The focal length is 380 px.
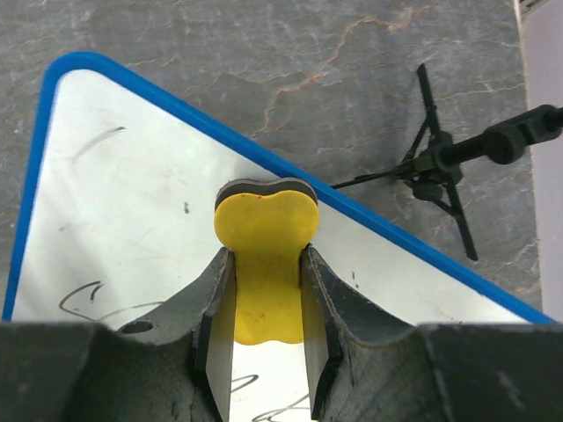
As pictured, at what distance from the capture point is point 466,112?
0.376 metres

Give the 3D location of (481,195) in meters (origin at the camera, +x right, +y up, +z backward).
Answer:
(0.194, 0.015, -0.371)

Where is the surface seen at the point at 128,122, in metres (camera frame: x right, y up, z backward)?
(-0.057, 0.033, -0.141)

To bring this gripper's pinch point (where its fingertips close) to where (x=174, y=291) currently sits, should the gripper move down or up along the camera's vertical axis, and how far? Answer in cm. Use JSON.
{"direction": "down", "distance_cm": 2.2}

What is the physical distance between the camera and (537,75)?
0.411 m

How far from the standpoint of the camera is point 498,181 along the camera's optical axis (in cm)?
37.8

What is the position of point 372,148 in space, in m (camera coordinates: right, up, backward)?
(0.083, 0.057, -0.347)

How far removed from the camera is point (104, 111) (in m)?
0.140

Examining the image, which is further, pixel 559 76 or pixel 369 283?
pixel 559 76

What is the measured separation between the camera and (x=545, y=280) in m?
0.390

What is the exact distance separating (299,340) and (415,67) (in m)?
0.314

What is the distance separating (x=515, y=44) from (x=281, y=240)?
405 millimetres

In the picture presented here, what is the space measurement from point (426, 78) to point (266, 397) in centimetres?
31.4

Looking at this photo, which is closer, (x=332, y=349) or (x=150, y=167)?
(x=332, y=349)

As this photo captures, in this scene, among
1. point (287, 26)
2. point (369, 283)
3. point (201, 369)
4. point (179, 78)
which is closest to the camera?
point (201, 369)

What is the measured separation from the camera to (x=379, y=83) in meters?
0.356

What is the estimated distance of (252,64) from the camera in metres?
0.328

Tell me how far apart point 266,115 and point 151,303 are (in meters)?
0.195

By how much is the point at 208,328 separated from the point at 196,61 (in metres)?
0.291

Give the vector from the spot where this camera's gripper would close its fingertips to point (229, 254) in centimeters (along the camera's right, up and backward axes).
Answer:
(-1.4, 0.2, 1.9)

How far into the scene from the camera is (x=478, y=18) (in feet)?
1.283

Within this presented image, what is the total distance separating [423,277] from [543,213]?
303mm

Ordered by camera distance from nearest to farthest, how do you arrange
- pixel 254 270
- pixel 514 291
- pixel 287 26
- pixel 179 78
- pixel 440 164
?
pixel 254 270
pixel 440 164
pixel 179 78
pixel 287 26
pixel 514 291

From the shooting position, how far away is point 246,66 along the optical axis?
32.6cm

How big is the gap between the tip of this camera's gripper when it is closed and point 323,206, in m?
0.033

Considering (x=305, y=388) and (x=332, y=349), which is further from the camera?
(x=305, y=388)

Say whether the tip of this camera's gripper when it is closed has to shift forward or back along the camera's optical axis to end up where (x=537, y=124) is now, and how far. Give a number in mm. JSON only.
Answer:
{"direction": "forward", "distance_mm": 47}
